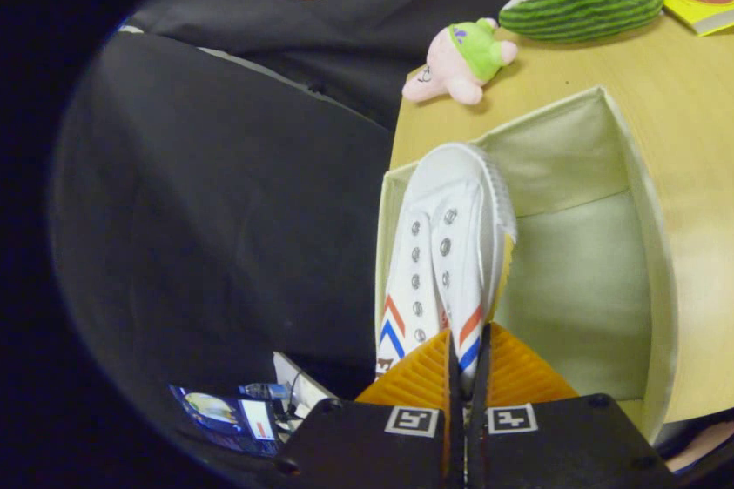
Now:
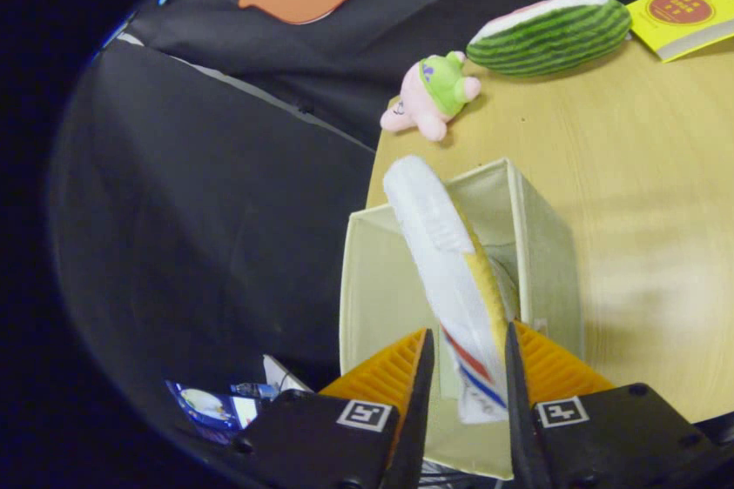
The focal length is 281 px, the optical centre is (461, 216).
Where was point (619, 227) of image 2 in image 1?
[688, 192]
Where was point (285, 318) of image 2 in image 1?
[295, 311]
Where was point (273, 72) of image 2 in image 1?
[282, 48]
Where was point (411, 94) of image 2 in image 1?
[440, 58]
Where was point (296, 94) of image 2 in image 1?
[306, 71]
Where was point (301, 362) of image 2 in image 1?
[313, 357]
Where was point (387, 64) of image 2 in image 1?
[405, 38]
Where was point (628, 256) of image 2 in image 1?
[700, 223]
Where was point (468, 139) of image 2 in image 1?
[503, 105]
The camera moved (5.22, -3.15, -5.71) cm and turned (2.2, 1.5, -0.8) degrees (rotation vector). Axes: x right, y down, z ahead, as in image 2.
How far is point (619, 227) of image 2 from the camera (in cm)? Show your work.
Same point in image 1: (688, 192)
Lens distortion: too large to triangulate
Depth ≈ 28.6 cm
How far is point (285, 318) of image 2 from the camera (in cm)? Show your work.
Same point in image 1: (295, 311)
Lens distortion: too large to triangulate
Depth ≈ 79.6 cm
